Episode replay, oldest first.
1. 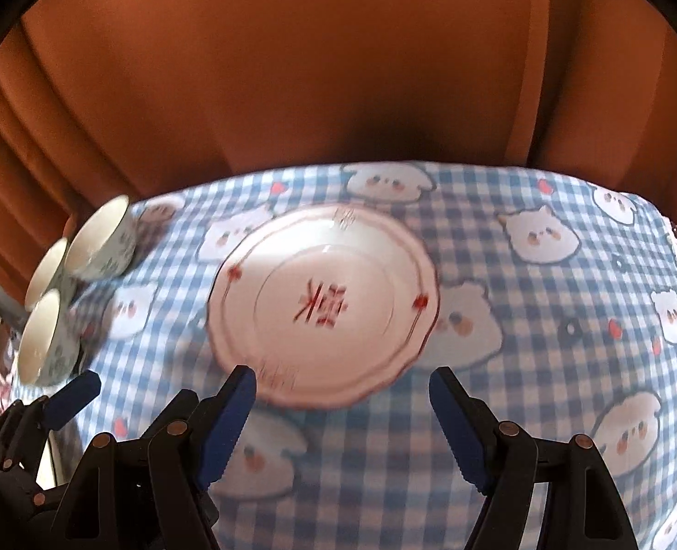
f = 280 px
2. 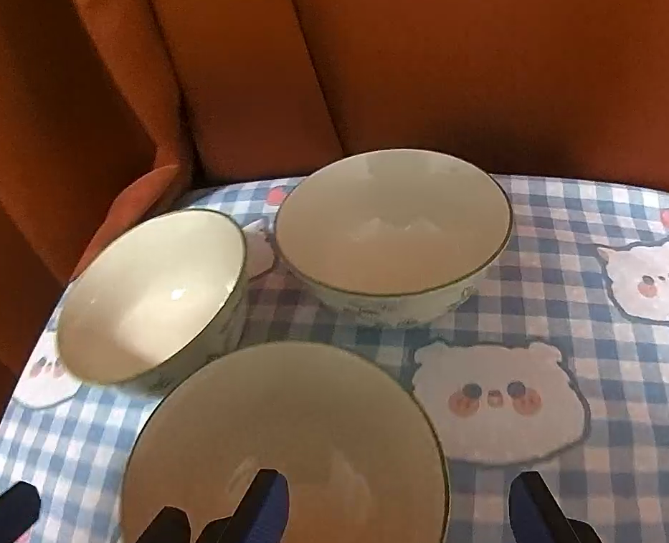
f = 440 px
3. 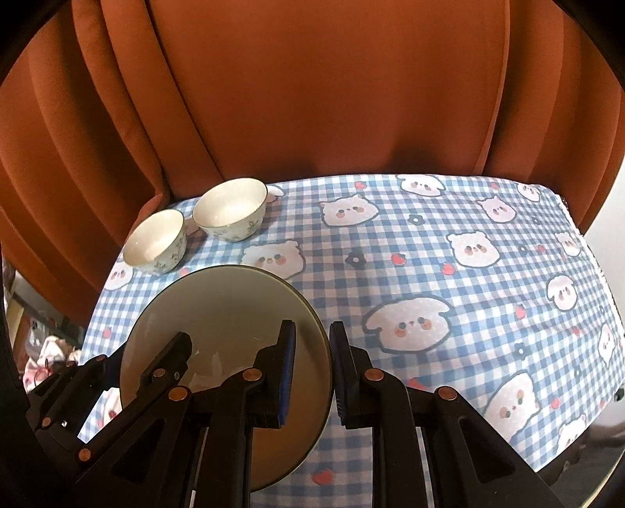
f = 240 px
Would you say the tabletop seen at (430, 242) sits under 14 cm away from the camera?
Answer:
Nope
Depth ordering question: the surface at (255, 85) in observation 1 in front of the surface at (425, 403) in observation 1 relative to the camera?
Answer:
Nope
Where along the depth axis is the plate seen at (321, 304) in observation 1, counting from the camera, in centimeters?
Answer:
22.7
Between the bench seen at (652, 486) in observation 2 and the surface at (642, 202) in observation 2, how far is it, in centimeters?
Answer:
24.5
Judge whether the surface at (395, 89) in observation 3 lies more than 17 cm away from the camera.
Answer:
Yep
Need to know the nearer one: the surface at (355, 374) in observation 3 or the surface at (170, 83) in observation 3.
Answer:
surface at (355, 374) in observation 3
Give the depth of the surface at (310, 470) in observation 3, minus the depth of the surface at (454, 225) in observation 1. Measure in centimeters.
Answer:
-8.0
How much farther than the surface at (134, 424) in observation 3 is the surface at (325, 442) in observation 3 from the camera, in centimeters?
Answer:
15.7
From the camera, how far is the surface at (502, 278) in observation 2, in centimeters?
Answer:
27.7
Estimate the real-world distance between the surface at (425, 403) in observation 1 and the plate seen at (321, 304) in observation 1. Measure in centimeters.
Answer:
11.1
